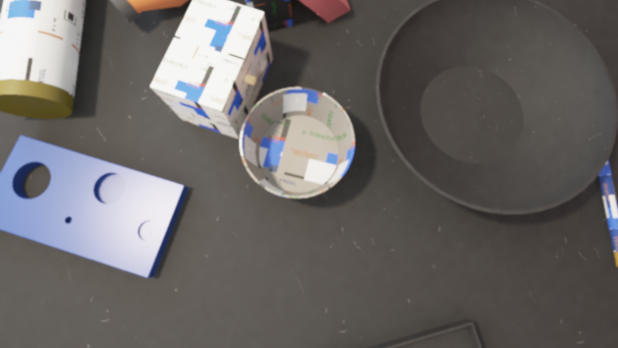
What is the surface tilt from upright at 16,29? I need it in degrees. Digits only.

90

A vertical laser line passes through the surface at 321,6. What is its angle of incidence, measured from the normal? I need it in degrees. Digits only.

90

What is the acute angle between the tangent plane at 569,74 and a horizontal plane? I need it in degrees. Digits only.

48

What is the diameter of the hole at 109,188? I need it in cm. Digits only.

3.1

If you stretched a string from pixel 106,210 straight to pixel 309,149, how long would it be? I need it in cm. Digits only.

20.6

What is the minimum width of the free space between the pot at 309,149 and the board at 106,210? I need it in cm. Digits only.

6.9

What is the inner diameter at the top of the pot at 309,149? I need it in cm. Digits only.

10.2

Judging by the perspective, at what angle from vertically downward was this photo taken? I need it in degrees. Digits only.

11

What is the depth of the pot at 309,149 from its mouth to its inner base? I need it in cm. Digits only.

4.8

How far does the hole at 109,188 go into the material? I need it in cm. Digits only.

0.8

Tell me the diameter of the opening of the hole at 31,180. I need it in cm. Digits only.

3.7

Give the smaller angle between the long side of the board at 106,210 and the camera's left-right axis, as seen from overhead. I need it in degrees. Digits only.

17

